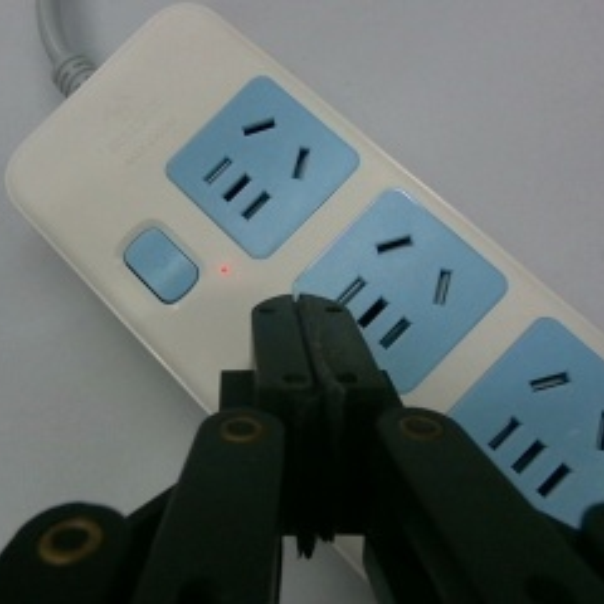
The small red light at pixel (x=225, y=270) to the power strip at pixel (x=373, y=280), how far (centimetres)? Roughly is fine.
3 cm

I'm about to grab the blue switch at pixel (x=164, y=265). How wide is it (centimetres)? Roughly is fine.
1 cm

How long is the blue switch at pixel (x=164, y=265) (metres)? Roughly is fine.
0.02 m

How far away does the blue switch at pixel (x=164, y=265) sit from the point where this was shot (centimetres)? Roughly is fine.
13 cm

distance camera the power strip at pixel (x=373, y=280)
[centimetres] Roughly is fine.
12 cm

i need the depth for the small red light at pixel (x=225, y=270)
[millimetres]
124 mm

